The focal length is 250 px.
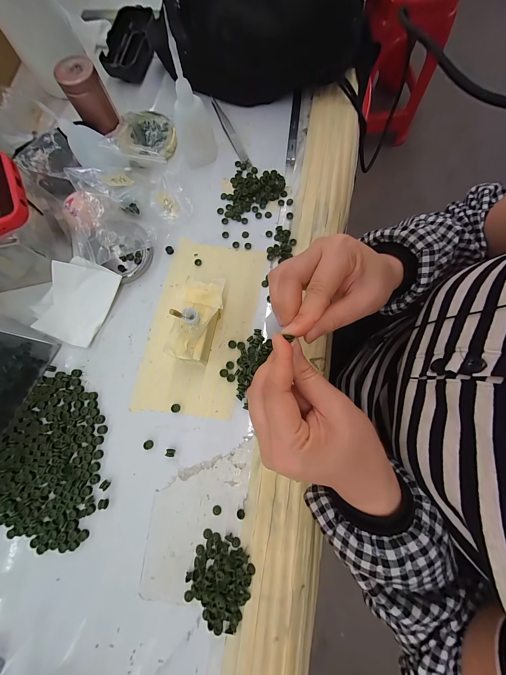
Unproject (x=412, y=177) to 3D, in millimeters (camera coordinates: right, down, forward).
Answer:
(820, -823, 1270)

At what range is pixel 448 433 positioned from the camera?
0.17m

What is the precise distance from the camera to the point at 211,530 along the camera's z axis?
23.5cm

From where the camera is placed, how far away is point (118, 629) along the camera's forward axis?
219 mm

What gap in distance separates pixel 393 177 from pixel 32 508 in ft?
5.54

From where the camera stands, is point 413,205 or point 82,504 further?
point 413,205

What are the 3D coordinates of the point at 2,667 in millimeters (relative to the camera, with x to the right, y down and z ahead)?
(-219, 288, 217)

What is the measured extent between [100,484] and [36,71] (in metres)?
0.52

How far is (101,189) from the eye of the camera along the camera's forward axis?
26.3 centimetres

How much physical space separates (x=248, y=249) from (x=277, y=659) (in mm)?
383

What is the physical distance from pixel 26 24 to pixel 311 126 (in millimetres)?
349

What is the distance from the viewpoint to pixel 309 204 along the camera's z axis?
0.30m

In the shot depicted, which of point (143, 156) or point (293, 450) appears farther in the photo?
point (143, 156)

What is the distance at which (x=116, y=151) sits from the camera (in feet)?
0.92

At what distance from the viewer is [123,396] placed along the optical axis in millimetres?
264

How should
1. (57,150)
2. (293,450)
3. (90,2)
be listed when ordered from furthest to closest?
(90,2) > (57,150) > (293,450)

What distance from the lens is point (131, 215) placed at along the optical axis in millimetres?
300

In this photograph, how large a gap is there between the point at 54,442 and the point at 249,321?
0.23 m

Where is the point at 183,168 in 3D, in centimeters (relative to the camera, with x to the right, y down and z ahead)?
(-8.8, -21.3, 31.2)

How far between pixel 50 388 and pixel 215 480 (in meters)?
0.20

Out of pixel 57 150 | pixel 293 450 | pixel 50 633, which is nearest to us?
pixel 293 450

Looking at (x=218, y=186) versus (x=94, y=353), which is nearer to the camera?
(x=94, y=353)

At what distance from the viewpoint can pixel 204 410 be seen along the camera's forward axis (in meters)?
0.26
